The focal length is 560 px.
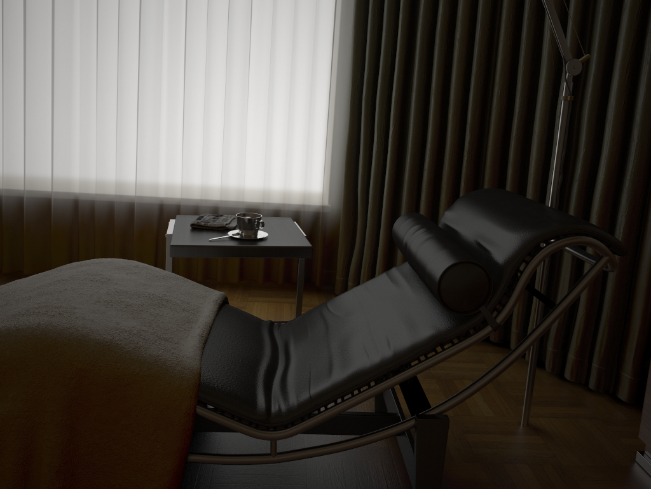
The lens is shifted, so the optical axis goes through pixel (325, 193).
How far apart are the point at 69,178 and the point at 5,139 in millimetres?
362

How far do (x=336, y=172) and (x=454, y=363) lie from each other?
1.18 metres

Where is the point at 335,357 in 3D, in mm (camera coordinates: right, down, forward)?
(25, 411, 1413)

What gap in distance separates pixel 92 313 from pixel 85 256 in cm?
185

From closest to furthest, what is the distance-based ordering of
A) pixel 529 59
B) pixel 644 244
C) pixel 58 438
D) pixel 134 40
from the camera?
pixel 58 438, pixel 644 244, pixel 529 59, pixel 134 40

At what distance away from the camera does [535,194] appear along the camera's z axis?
2.32 metres

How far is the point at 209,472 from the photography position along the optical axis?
5.10 ft

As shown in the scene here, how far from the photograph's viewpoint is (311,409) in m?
1.27

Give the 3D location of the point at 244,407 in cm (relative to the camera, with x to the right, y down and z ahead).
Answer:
(-18, 48, 128)

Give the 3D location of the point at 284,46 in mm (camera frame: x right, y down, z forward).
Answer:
(-214, -767, 2931)

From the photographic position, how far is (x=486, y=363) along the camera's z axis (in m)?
2.35

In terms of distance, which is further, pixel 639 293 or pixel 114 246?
pixel 114 246

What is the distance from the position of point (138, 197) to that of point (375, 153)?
1.27 metres

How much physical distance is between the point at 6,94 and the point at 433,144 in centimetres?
214

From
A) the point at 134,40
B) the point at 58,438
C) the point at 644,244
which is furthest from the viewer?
the point at 134,40

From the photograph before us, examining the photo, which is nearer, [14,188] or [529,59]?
[529,59]

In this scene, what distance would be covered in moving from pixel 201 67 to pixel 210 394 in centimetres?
203

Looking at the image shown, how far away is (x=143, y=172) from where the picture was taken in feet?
9.68

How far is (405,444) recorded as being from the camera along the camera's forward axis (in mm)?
1501

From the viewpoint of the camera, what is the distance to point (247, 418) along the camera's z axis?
1270 millimetres

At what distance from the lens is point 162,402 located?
1.21 m

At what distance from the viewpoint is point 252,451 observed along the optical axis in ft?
5.43

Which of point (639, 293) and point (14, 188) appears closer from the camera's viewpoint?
point (639, 293)
